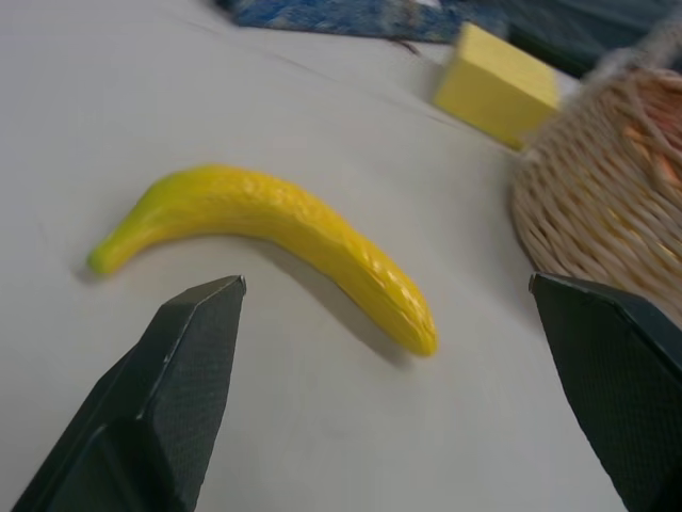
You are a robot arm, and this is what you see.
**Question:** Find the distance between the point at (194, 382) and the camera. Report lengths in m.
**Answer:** Roughly 0.071 meters.

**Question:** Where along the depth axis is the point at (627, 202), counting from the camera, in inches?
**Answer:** It's about 8.6 inches away.

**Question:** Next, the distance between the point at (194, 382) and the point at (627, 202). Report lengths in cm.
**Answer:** Looks like 23.4 centimeters.

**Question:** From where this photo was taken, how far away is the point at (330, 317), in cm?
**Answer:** About 18.9 centimeters from the camera.

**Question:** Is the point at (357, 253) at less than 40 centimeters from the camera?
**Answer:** Yep.

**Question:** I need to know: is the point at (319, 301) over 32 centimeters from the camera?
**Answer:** Nope.

